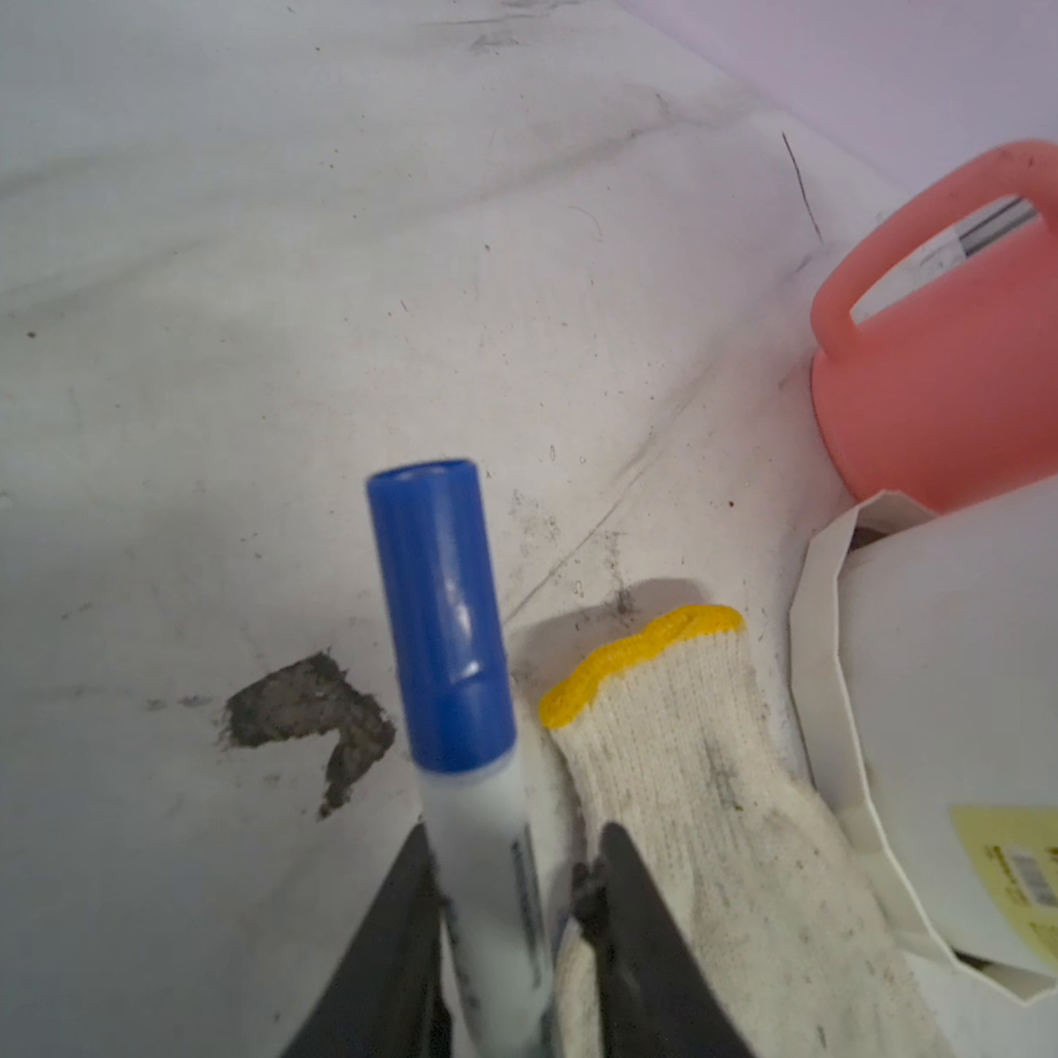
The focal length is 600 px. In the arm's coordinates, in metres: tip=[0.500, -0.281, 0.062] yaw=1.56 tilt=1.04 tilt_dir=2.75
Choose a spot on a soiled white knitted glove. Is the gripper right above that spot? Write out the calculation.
Soiled white knitted glove: pixel (655, 718)
Spot straight below the gripper: (427, 861)
Offset right in the picture ≈ 0.055 m
Offset up in the picture ≈ 0.029 m
Picture right, in the arm's axes = (cos(yaw), sin(yaw)) = (cos(1.56), sin(1.56)) = (0.011, 1.000)
Picture up, in the arm's axes = (-sin(yaw), cos(yaw)) = (-1.000, 0.011)
Move = offset right * picture right + offset up * picture up = 0.055 * (0.011, 1.000) + 0.029 * (-1.000, 0.011) = (-0.028, 0.055) m
New position = tip + move = (0.500, -0.281) + (-0.028, 0.055) = (0.472, -0.226) m
Length of the move = sqrt((-0.028)^2 + 0.055^2) = 0.062 m
Lined up (within 0.02 m)? 0.062 >= 0.02, so no
